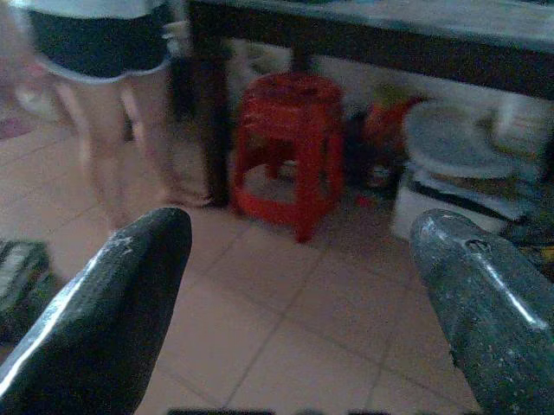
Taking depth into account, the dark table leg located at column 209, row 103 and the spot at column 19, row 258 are 63.0 cm apart.
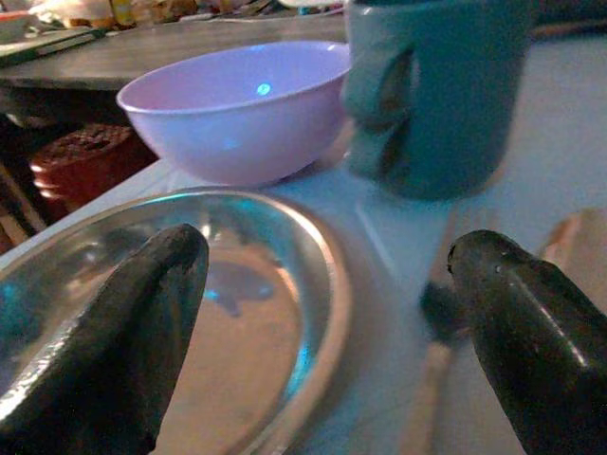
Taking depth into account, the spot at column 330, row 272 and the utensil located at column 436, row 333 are 4.1 cm apart.
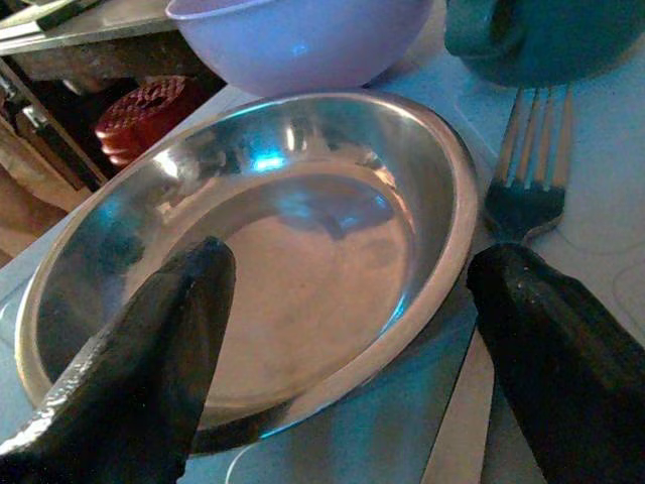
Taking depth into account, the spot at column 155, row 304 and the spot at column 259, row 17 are 14.2 cm apart.
